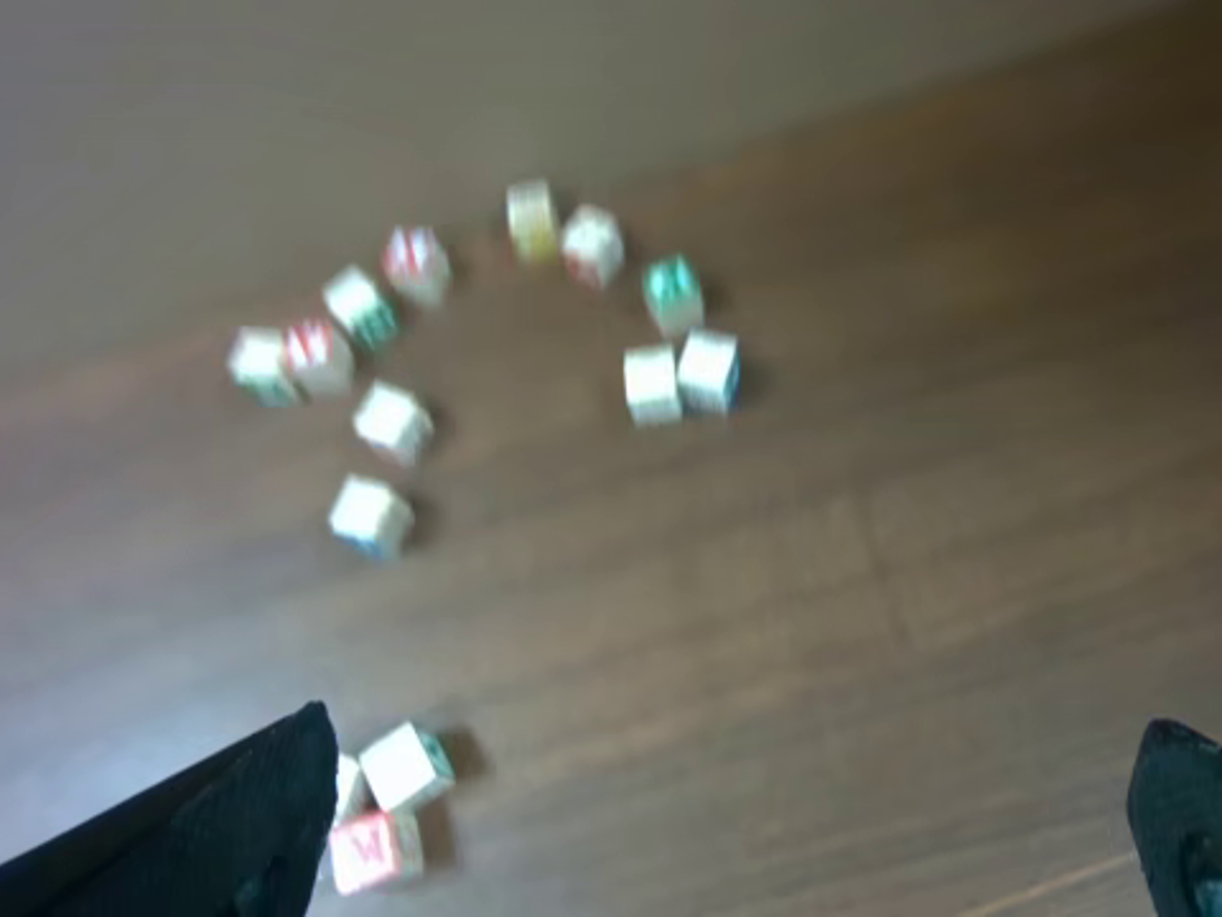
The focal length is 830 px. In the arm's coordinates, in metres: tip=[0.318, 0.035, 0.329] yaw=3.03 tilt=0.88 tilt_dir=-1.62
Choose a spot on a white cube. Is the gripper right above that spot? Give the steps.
White cube: at (403, 760)
Spot straight below the gripper: (784, 835)
Offset right in the image ≈ -0.189 m
Offset up in the image ≈ 0.031 m
Image right, in the arm's axes = (cos(yaw), sin(yaw)) = (cos(3.03), sin(3.03)) = (-0.994, 0.111)
Image up, in the arm's axes = (-sin(yaw), cos(yaw)) = (-0.111, -0.994)
Move = offset right × image right + offset up × image up = -0.189 × (-0.994, 0.111) + 0.031 × (-0.111, -0.994) = (0.184, -0.052) m
Goal = tip + move = (0.318, 0.035) + (0.184, -0.052) = (0.502, -0.017) m
Distance to move = √(0.184² + (-0.052)²) = 0.191 m
Lined up (within 0.02 m)? 0.191 ≥ 0.02, so no
